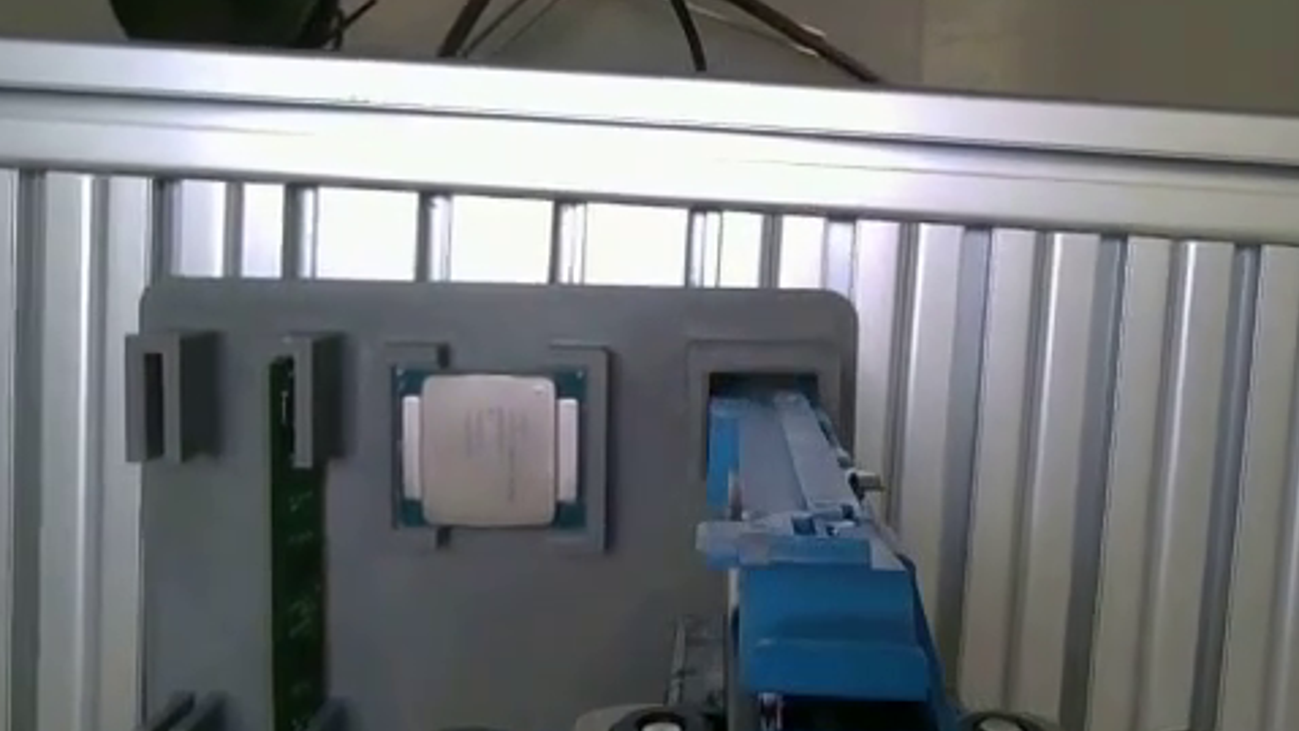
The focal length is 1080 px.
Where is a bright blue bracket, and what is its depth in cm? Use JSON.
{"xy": [843, 718], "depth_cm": 11.6}
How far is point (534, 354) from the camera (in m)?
0.302
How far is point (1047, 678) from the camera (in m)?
0.321
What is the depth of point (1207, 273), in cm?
31.8
